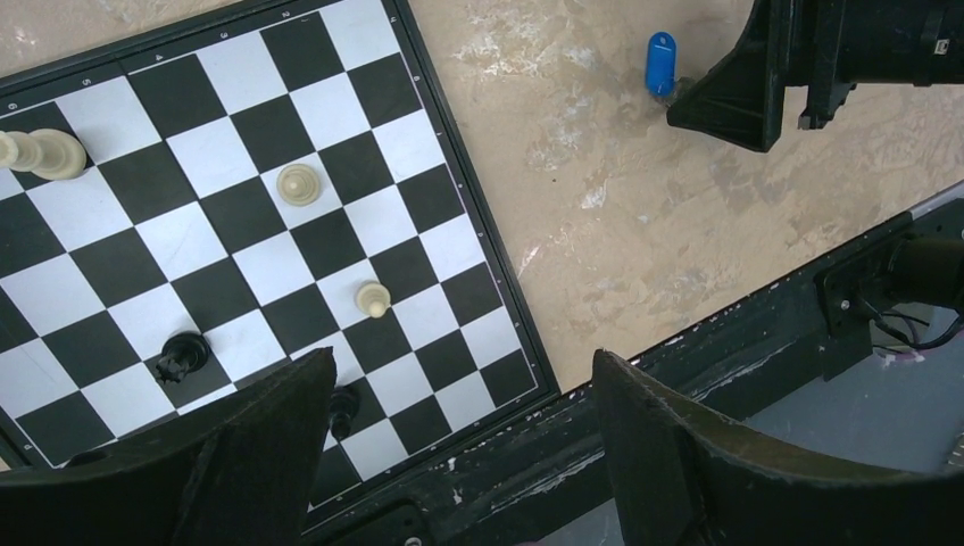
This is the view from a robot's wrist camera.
Does the chessboard at (158, 247) appear somewhere other than right of the photo's centre? Yes.
Which of left or right would make the claim 'the blue cylinder at (661, 54) isn't on the gripper's ___' the truth, judging by the camera view? Left.
